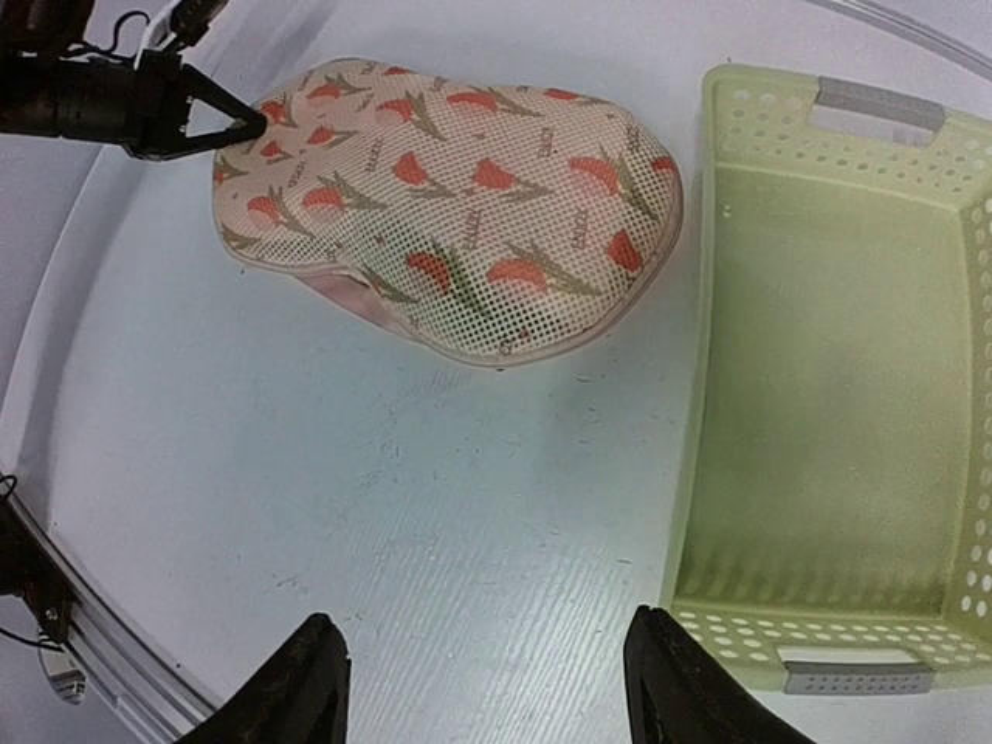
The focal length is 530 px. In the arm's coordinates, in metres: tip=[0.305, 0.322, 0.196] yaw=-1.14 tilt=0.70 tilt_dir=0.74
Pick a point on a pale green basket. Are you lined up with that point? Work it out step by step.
Pale green basket: at (834, 515)
Where the gripper would land if it went straight down: (579, 535)
Offset right in the image ≈ 0.149 m
Offset up in the image ≈ 0.001 m
Image right, in the arm's axes = (cos(yaw), sin(yaw)) = (cos(-1.14), sin(-1.14)) = (0.418, -0.909)
Image up, in the arm's axes = (-sin(yaw), cos(yaw)) = (0.909, 0.418)
Move = offset right · image right + offset up · image up = 0.149 · (0.418, -0.909) + 0.001 · (0.909, 0.418) = (0.063, -0.135) m
Goal = tip + move = (0.305, 0.322) + (0.063, -0.135) = (0.368, 0.187) m
Distance to move = √(0.063² + (-0.135)²) = 0.149 m
Lined up (within 0.02 m)? 0.149 ≥ 0.02, so no
